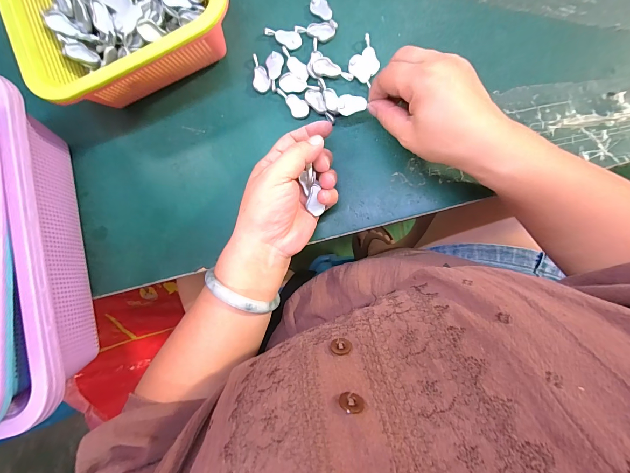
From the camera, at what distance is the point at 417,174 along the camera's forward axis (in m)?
0.295

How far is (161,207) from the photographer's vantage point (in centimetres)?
32.6

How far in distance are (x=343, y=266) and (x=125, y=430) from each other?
222 millimetres

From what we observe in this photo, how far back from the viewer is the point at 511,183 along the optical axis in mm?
223

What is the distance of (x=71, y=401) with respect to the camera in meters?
0.420

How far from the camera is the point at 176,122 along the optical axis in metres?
0.331

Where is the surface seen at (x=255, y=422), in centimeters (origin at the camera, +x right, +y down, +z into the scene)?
(-3.2, 9.8, 15.9)

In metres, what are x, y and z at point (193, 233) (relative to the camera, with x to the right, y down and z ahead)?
(-0.130, -0.003, 0.319)

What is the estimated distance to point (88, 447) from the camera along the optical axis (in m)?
0.226

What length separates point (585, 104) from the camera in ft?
0.921

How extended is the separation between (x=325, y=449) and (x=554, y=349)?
0.117 meters

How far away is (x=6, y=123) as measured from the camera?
0.822 ft

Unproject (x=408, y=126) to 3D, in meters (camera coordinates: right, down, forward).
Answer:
(0.076, -0.088, 0.242)

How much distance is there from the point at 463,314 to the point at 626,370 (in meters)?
0.066

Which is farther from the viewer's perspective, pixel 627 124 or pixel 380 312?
pixel 627 124

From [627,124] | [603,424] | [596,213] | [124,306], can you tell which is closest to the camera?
[603,424]

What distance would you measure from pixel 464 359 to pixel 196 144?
31.4cm

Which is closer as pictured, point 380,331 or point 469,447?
point 469,447

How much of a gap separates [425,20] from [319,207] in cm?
22.1

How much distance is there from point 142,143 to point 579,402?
406mm

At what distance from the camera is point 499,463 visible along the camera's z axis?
0.402 feet

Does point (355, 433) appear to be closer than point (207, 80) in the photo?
Yes

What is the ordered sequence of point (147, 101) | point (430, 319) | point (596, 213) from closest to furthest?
point (430, 319)
point (596, 213)
point (147, 101)
